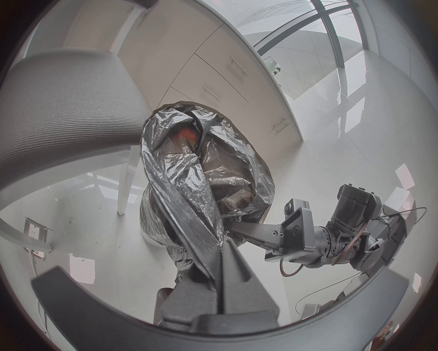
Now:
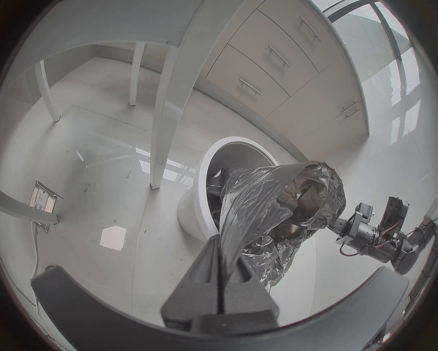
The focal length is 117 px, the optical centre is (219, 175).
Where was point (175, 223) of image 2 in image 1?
[140, 238]
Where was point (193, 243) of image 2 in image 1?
[156, 251]
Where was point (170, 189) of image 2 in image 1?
[132, 212]
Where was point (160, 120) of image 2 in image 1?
[123, 182]
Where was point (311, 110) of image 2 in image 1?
[244, 131]
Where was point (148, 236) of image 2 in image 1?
[122, 250]
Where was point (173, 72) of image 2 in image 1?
[126, 168]
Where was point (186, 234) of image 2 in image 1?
[149, 245]
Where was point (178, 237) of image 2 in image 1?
[144, 248]
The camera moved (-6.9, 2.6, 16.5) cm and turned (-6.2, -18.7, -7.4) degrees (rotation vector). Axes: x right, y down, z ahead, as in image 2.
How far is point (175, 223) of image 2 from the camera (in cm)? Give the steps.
In image 1: (140, 238)
Lens distortion: too large to triangulate
Depth ≈ 32.7 cm
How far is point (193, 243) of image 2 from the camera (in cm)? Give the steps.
In image 1: (156, 251)
Lens distortion: too large to triangulate
Depth ≈ 33.1 cm
